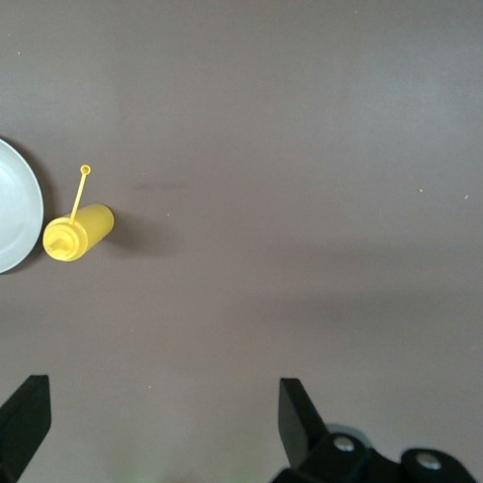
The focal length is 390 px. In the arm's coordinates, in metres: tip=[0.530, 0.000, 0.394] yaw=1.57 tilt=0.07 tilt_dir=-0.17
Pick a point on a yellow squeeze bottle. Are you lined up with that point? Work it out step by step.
Yellow squeeze bottle: pixel (71, 234)
Going straight down, the gripper lands at: (186, 235)
Error right in the image ≈ -0.114 m
Error up in the image ≈ 0.027 m
Image right, in the arm's axes = (cos(yaw), sin(yaw)) = (cos(1.57), sin(1.57)) = (0.001, 1.000)
Image up, in the arm's axes = (-sin(yaw), cos(yaw)) = (-1.000, 0.001)
Move = error right × image right + error up × image up = -0.114 × (0.001, 1.000) + 0.027 × (-1.000, 0.001) = (-0.027, -0.114) m
New position = tip + move = (0.530, 0.000) + (-0.027, -0.114) = (0.503, -0.114) m
Distance to move = √((-0.027)² + (-0.114)²) = 0.117 m
Lined up (within 0.02 m)? 0.117 ≥ 0.02, so no
